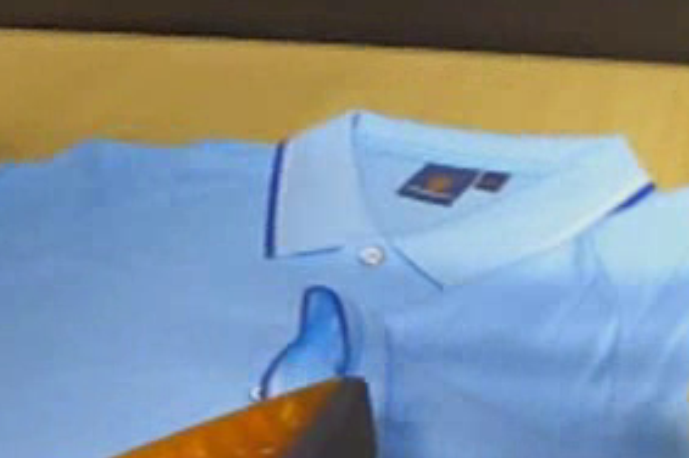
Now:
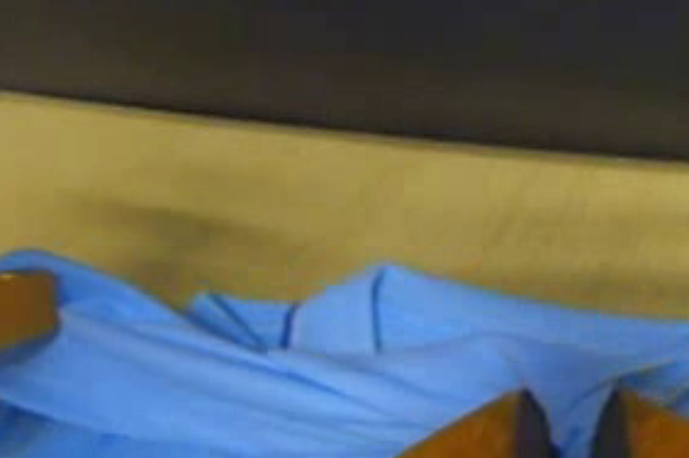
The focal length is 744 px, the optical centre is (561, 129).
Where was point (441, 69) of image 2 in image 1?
out of view
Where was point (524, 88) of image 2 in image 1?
out of view
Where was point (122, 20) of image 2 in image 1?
out of view
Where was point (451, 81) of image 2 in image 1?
out of view
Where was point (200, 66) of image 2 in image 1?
out of view
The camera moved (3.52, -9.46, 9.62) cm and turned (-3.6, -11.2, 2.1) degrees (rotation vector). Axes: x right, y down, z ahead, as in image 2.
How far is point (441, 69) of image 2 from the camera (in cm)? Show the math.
In image 1: out of view, so can't triangulate
Depth by eye ≈ 33.3 cm
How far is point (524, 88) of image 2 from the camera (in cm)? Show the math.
In image 1: out of view, so can't triangulate
Depth by eye ≈ 33.1 cm
